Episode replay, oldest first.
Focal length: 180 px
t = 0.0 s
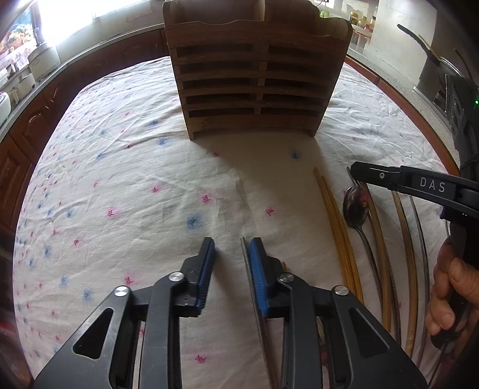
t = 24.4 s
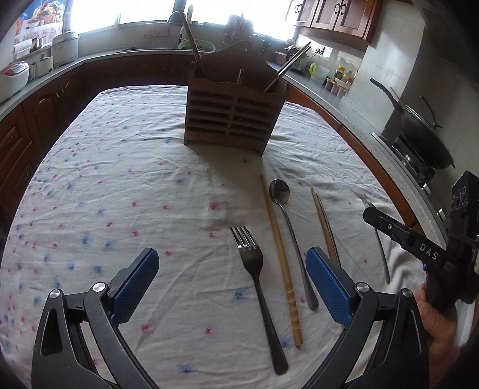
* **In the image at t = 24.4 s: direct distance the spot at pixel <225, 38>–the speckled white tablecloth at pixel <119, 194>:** 170.0 cm
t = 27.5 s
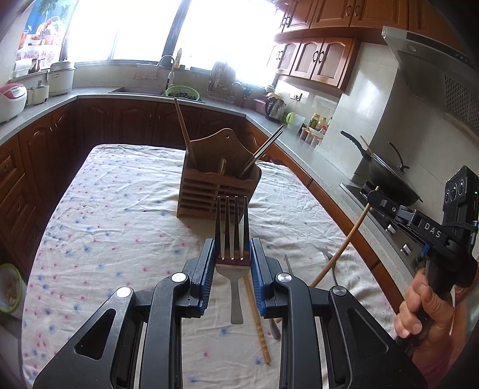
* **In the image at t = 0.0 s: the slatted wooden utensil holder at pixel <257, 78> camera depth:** 12.8 cm
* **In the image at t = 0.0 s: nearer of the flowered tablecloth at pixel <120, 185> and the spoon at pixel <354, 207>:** The spoon
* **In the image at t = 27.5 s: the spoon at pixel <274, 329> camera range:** 23.1 cm
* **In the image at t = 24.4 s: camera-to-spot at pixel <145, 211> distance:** 19.7 cm
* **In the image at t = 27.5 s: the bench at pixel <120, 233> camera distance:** 29.0 cm
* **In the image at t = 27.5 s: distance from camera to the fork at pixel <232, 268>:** 11.6 cm
